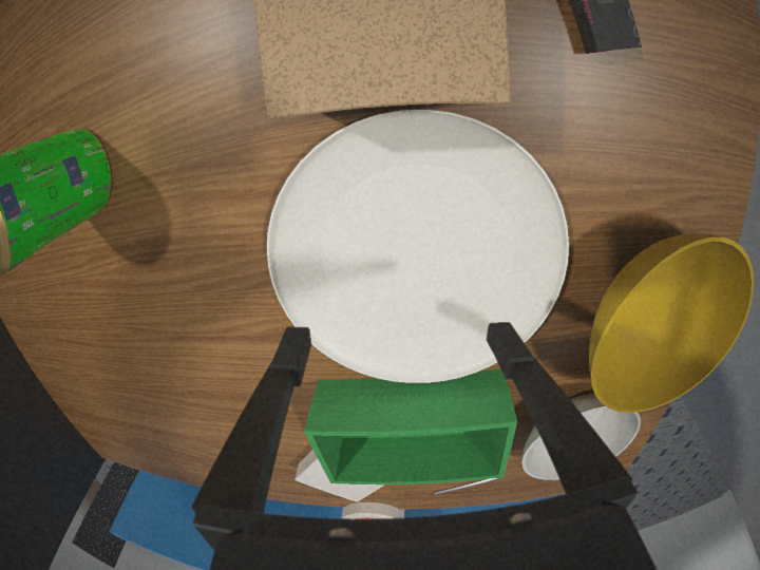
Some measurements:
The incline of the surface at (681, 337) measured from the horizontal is 49 deg.
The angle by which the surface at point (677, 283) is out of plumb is 84 deg.
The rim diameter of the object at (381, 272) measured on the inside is 7.5 inches.
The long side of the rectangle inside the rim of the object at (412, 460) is 5.7 inches.
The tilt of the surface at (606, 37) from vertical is 90 deg.
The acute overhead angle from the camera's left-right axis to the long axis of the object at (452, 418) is 8 deg.
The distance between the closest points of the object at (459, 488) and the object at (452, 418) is 4.0 inches.
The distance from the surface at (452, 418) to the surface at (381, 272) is 4.6 inches.
